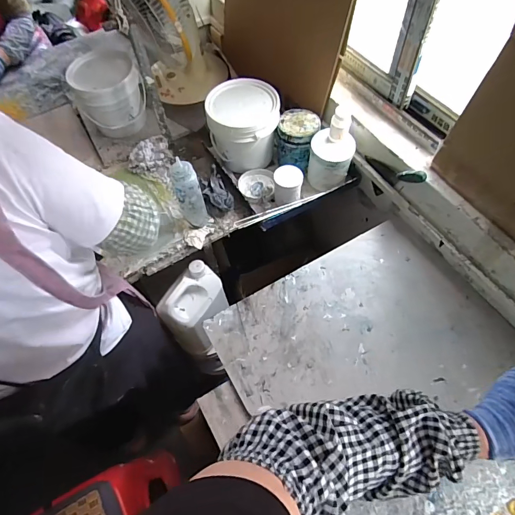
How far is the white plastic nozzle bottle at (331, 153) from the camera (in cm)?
100.8
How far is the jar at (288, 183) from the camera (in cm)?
103.2
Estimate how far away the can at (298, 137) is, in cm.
109.0
